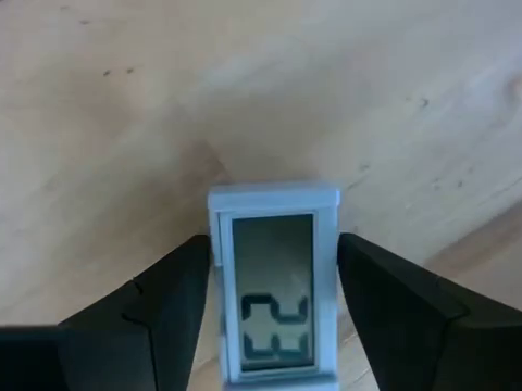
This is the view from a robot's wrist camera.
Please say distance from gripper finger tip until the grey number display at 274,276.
14 mm.
